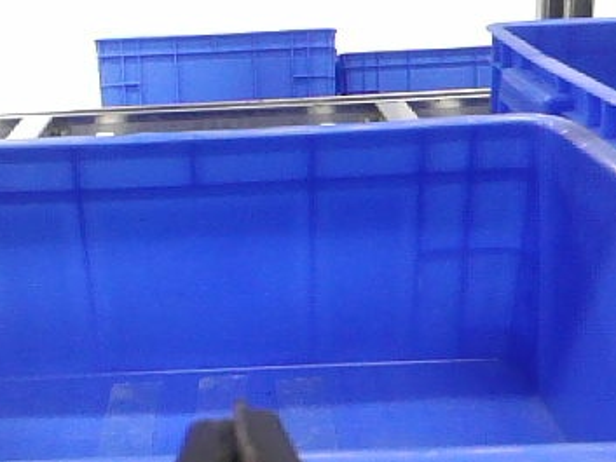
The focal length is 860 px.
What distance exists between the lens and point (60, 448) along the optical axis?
48.1 cm

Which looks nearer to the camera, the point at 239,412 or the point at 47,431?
the point at 239,412

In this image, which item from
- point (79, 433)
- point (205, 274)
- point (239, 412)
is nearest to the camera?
point (239, 412)

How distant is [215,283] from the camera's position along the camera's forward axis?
530 mm

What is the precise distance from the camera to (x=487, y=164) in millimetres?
521

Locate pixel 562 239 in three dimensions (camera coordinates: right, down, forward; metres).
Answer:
(0.137, 0.005, 0.487)

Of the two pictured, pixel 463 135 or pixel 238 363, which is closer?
pixel 463 135

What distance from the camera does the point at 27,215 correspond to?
502 millimetres

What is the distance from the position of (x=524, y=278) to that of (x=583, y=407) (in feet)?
0.32

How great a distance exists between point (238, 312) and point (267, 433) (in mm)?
436

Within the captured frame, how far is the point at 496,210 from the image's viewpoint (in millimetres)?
532

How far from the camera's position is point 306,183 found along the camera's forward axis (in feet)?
1.68

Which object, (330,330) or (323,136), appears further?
(330,330)

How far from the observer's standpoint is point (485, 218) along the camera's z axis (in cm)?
53.3

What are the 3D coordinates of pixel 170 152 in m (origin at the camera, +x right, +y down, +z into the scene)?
(-0.080, -0.046, 0.496)

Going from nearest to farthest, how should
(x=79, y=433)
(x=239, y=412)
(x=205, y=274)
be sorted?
(x=239, y=412) → (x=79, y=433) → (x=205, y=274)

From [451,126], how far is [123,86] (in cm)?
113.3

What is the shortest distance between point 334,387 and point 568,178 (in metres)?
0.18

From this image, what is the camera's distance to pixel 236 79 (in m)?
1.57

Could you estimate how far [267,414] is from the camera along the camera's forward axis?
0.11 metres

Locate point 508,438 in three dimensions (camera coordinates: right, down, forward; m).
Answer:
(0.111, 0.116, 0.494)

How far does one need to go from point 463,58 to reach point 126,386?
1578 millimetres

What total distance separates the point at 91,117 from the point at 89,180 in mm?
704
